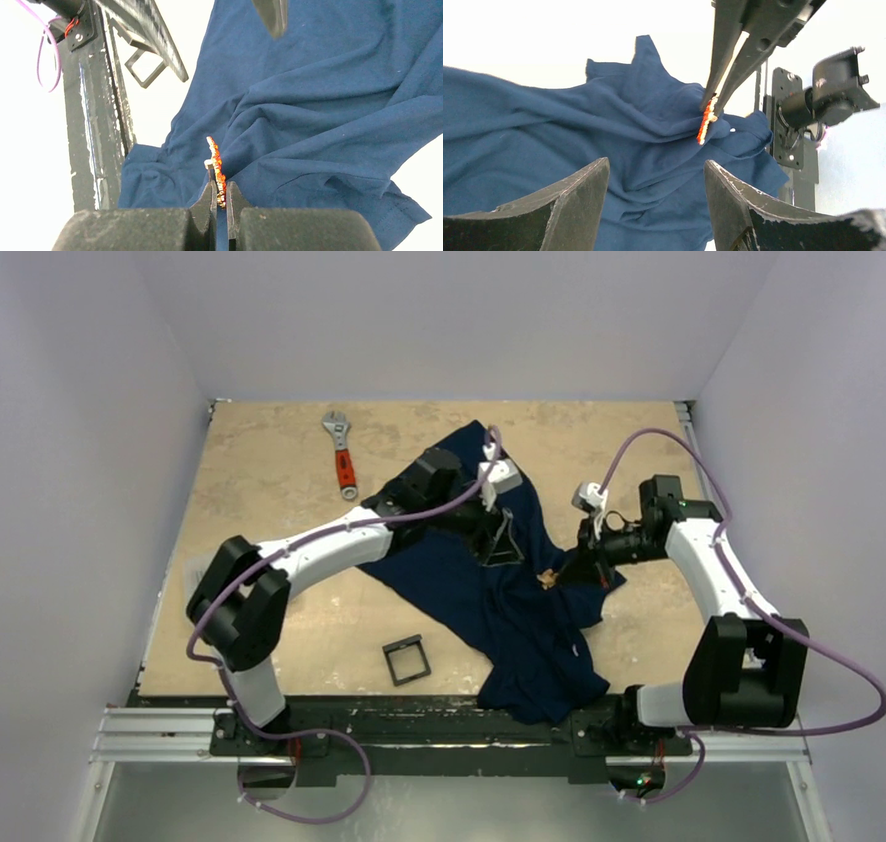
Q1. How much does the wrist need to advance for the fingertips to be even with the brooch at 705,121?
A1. Approximately 5.1 centimetres.

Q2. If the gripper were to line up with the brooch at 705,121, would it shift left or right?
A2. Right.

